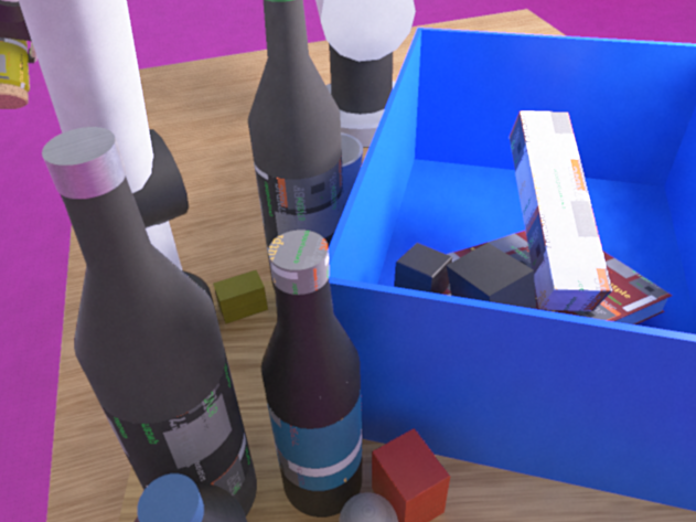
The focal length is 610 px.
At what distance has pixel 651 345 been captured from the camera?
1.130 ft

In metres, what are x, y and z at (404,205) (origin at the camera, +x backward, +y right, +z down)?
(-0.698, 0.064, -0.063)

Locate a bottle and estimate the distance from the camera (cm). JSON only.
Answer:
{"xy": [311, 382], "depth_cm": 34.1}

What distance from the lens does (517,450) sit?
444mm

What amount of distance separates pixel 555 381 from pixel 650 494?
0.135 meters

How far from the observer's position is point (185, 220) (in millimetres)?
695

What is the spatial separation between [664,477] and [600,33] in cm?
251.8

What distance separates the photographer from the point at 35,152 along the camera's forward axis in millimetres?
1980

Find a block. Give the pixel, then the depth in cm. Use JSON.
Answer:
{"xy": [410, 480], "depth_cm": 40.4}

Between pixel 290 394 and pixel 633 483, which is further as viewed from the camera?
pixel 633 483

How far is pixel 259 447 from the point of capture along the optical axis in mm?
482

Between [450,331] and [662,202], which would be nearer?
[450,331]

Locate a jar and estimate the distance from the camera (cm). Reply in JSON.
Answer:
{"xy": [2, 72], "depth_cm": 77.7}

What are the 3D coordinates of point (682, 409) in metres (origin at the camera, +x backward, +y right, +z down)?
(-0.373, 0.200, 0.089)

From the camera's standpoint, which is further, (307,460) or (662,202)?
(662,202)

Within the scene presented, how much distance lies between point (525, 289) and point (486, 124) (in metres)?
0.304

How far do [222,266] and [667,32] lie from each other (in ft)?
8.394

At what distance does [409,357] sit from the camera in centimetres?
40.3

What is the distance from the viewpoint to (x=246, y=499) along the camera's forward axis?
43.3 centimetres

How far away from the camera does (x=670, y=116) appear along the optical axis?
2.147 ft
